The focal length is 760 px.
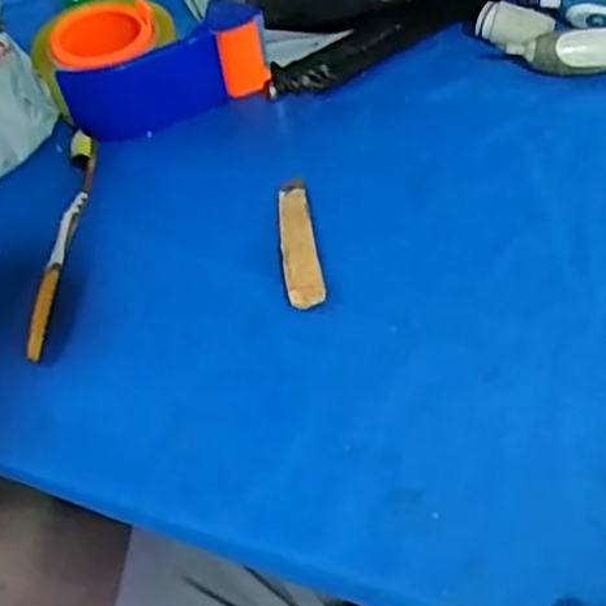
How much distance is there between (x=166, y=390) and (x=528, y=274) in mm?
228

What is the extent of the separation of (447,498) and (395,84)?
323 millimetres

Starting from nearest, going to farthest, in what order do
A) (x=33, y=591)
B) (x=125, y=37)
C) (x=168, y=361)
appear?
(x=168, y=361), (x=125, y=37), (x=33, y=591)

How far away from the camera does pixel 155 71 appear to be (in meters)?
0.545

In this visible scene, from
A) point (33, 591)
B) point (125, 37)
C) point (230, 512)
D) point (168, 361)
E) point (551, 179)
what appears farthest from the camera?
point (33, 591)

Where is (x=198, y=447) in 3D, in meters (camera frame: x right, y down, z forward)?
(-0.056, 0.078, 0.414)

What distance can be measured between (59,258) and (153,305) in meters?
0.071

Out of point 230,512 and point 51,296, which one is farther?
point 51,296

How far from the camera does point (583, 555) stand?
1.189 feet

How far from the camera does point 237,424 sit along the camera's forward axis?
0.421 m

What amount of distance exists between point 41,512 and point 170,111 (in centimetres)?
69.5

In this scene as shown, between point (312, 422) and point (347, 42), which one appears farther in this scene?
point (347, 42)

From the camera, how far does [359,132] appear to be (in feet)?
1.798

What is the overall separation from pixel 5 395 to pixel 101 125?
0.210 m

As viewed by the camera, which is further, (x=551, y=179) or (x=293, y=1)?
(x=293, y=1)

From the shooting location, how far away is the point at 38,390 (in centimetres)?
44.4

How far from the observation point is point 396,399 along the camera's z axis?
1.393ft

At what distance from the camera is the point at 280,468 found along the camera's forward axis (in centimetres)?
40.4

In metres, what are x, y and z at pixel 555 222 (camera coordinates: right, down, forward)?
(0.163, -0.052, 0.488)

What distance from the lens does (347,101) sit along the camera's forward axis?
56.9cm

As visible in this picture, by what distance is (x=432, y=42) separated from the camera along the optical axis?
59.9 centimetres

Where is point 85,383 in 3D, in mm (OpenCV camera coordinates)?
(-125, 47, 445)

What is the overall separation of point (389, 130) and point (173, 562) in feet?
1.076
